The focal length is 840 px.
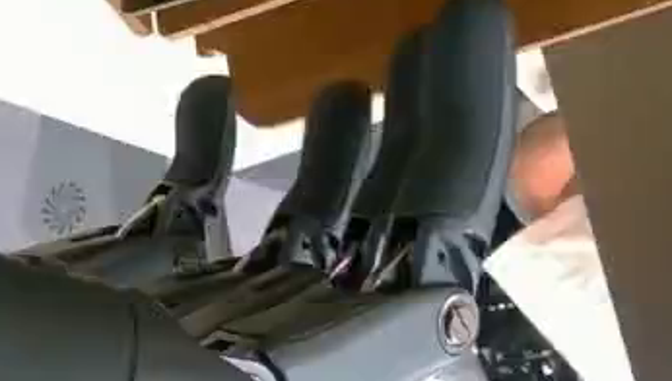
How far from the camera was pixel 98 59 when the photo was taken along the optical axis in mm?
475

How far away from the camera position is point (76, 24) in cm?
42.6

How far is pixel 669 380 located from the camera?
26.8 cm

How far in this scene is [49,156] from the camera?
5.645ft

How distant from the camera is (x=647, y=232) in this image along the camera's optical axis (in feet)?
0.95

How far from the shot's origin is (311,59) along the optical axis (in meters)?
0.21

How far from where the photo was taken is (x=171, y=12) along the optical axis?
196mm

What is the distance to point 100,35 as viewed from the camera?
446mm

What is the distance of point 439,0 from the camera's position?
0.661ft

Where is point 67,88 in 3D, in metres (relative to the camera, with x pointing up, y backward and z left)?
(0.061, -0.506, 0.158)

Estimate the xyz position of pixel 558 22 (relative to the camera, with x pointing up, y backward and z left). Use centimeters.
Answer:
(3.9, -19.0, -5.2)

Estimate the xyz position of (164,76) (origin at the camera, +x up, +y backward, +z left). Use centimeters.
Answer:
(7.1, -52.4, 10.5)
